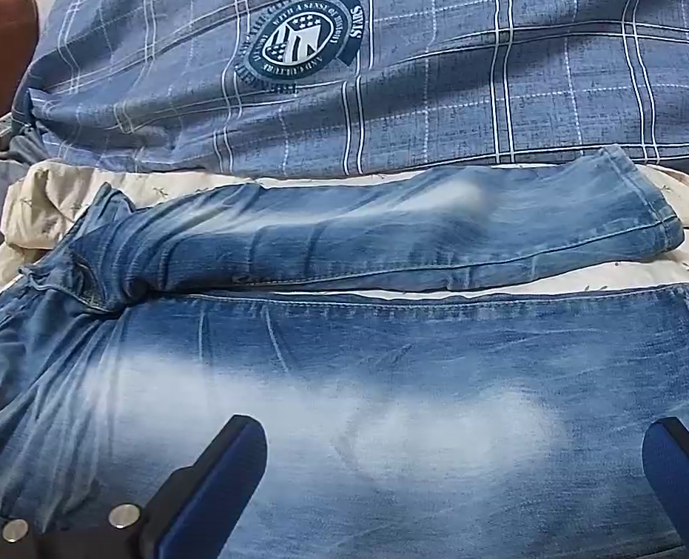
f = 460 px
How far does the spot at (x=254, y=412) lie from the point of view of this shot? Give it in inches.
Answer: 8.8 in
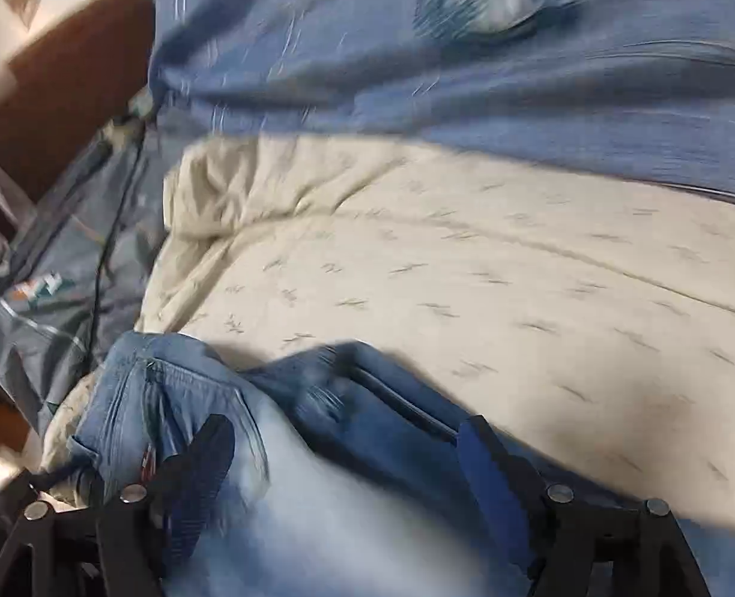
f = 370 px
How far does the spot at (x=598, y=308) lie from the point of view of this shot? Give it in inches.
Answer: 8.4 in
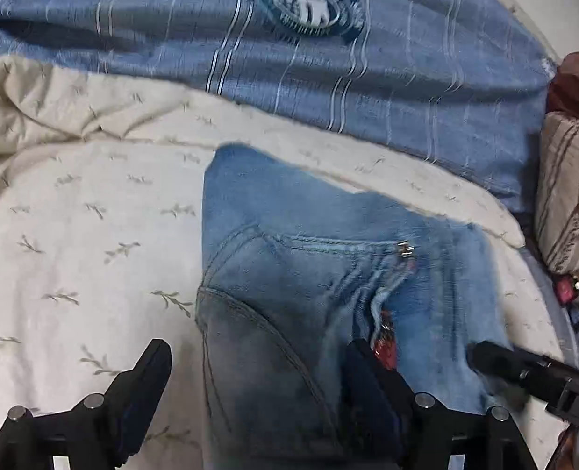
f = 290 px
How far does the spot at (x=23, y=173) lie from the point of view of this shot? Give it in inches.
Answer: 6.8 in
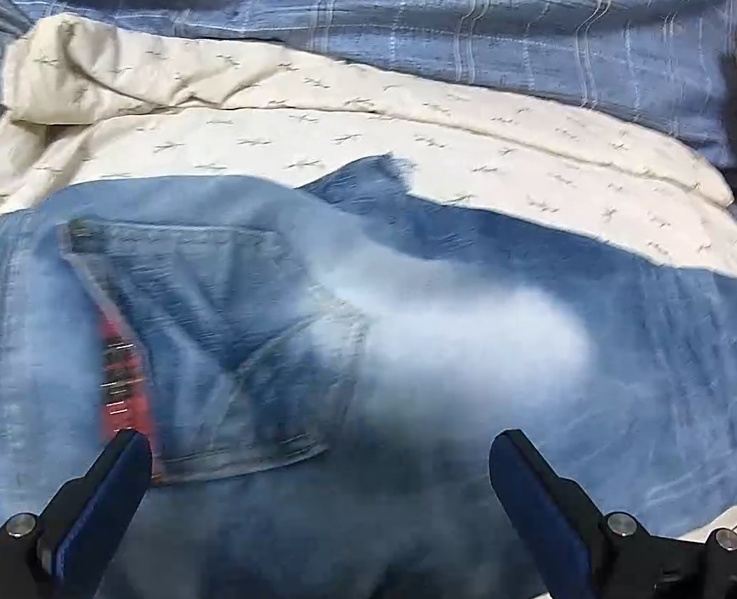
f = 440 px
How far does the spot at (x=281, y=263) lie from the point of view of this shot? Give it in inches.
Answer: 7.5 in
